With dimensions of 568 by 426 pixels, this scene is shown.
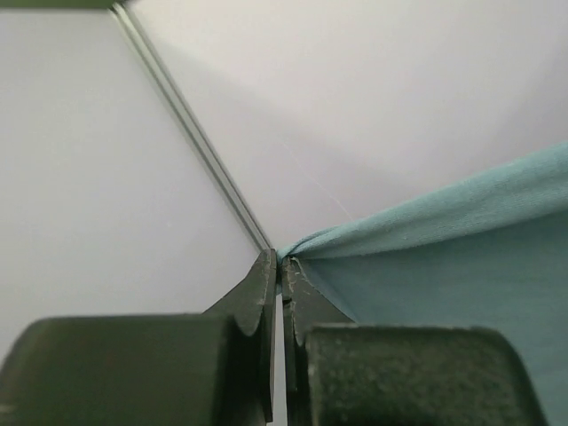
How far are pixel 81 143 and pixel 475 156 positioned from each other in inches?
27.09

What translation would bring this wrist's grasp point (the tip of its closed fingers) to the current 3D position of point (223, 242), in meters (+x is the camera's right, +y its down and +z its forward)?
(-0.121, 0.033, 0.536)

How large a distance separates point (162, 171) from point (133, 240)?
15.2 cm

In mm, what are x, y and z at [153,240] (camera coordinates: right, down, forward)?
(-203, 37, 533)

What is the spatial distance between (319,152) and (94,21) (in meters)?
0.460

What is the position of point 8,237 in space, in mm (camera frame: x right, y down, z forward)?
(-296, 23, 366)

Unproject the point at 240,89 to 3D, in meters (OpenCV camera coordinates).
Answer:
(-0.087, -0.245, 0.666)

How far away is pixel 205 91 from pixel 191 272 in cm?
35.2

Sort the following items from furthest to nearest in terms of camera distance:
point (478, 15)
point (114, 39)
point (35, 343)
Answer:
1. point (114, 39)
2. point (478, 15)
3. point (35, 343)

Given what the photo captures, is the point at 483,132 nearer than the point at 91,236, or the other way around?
the point at 91,236

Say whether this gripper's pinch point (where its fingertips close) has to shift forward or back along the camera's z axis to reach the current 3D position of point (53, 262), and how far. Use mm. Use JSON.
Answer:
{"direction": "forward", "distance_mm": 247}

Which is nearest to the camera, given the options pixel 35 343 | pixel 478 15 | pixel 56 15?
pixel 35 343

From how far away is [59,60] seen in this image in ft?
1.635

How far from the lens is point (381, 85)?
63.4 cm

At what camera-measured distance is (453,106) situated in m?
0.636

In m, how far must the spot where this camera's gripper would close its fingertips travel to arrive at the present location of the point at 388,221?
0.094

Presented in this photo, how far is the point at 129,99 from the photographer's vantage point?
1.945 ft

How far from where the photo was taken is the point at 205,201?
681 mm

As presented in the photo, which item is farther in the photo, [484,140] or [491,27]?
[484,140]

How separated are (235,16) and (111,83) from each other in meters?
0.244

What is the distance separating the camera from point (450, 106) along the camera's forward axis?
0.637m

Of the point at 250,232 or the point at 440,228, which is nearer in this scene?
the point at 440,228

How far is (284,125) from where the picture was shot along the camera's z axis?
68.9cm

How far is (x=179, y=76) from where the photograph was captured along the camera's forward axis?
26.27 inches

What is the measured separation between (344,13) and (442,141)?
0.297 m

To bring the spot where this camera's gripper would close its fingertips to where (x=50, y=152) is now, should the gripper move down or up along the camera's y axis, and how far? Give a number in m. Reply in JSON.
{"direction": "up", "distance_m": 0.102}

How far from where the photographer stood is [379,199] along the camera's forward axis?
742 millimetres
